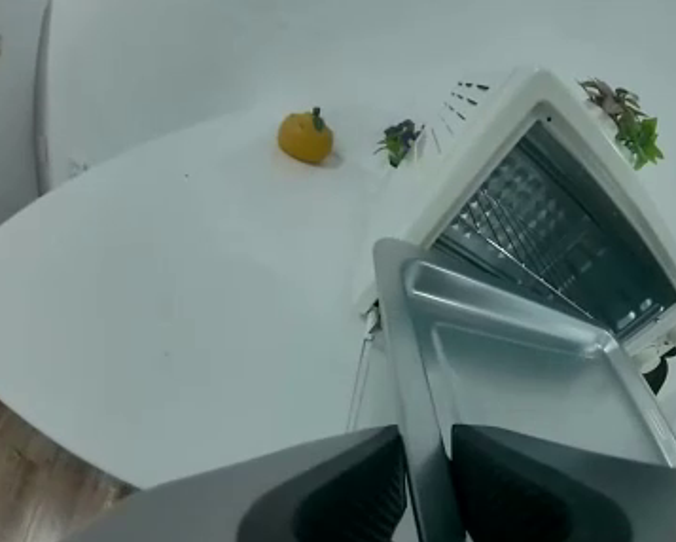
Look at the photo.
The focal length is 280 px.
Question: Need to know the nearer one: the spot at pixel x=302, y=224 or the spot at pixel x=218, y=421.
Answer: spot at pixel x=218, y=421

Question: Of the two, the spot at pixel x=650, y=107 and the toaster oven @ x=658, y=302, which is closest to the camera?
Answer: toaster oven @ x=658, y=302

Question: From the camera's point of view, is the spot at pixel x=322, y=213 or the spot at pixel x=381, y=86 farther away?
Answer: spot at pixel x=381, y=86

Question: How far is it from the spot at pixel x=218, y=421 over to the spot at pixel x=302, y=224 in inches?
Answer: 10.1

